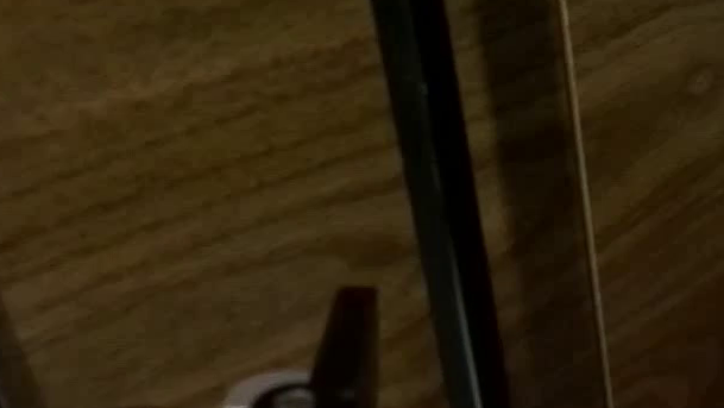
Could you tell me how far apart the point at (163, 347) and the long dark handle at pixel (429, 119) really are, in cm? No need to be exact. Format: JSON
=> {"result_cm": 6}
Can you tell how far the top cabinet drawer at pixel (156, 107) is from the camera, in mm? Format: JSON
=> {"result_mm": 154}
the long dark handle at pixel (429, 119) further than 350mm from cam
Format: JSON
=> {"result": false}
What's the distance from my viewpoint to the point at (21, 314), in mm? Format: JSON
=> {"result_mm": 144}
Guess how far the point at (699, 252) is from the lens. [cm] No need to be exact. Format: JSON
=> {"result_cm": 29}
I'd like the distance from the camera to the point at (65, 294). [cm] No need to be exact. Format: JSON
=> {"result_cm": 15}
